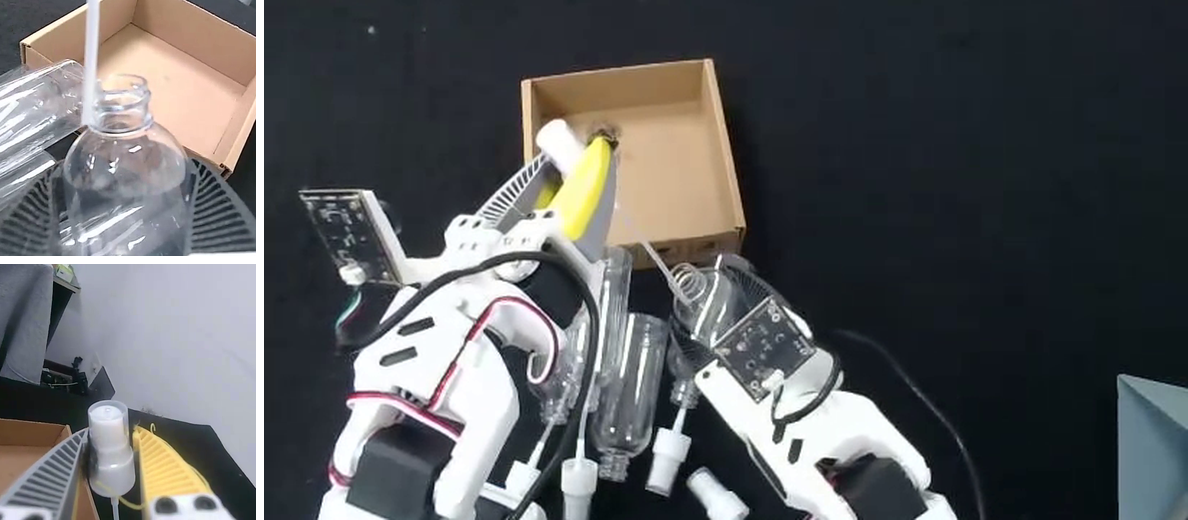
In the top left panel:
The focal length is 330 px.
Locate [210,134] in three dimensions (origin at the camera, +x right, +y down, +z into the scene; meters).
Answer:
(0.072, 0.005, 0.287)

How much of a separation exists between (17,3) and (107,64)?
115mm

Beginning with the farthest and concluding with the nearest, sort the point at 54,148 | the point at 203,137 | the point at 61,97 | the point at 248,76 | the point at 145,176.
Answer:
1. the point at 248,76
2. the point at 203,137
3. the point at 54,148
4. the point at 61,97
5. the point at 145,176

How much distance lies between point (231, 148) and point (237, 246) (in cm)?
13.2

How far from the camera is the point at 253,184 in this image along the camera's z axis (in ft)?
0.839

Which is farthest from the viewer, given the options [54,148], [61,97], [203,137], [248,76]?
[248,76]

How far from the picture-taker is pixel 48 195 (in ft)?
0.355

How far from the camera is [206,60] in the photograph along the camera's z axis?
0.347m

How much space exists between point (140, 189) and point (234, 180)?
6.60 inches

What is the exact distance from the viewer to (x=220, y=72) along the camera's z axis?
34.7cm

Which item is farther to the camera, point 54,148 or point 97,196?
point 54,148

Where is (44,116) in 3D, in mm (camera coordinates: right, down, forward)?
(-47, -6, 186)

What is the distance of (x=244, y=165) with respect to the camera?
0.878 feet

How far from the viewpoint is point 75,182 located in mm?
112

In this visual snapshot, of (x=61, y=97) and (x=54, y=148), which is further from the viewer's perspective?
(x=54, y=148)

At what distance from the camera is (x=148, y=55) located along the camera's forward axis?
334mm

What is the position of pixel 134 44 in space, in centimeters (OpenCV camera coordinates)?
(0.7, -8.8, 34.2)

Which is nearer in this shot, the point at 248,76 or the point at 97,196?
the point at 97,196

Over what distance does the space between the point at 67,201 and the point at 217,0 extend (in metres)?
0.411

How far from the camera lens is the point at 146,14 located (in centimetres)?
34.9

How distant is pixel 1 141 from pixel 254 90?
0.204 metres

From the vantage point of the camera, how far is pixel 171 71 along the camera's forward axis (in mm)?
324

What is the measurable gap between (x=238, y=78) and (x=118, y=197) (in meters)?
0.272
